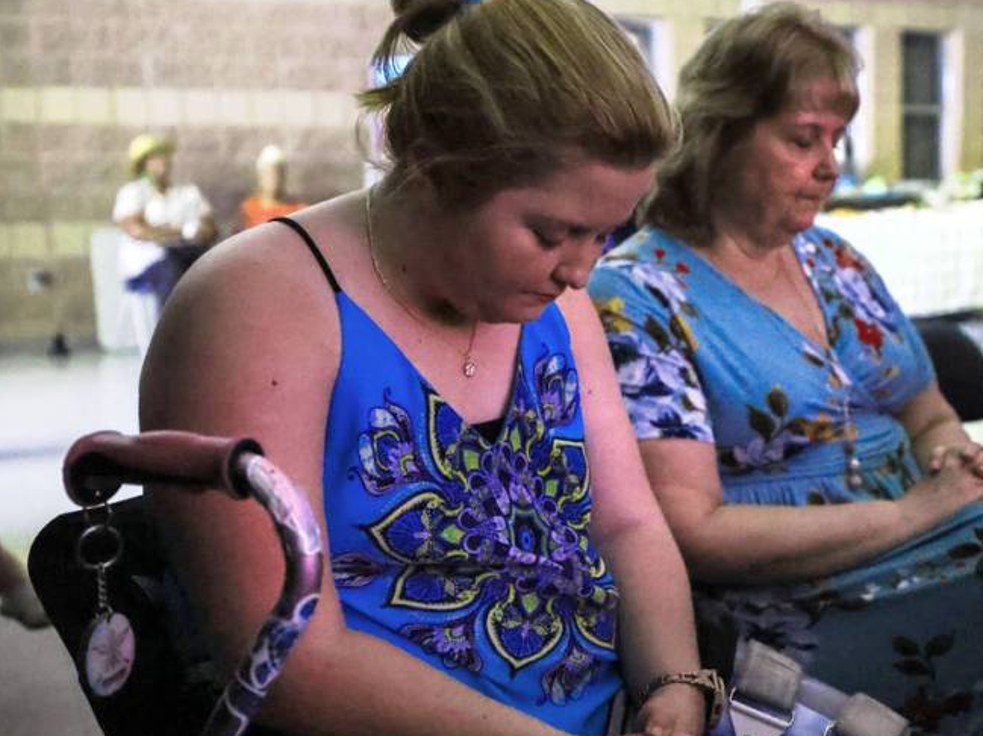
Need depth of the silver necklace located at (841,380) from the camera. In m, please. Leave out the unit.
2.87
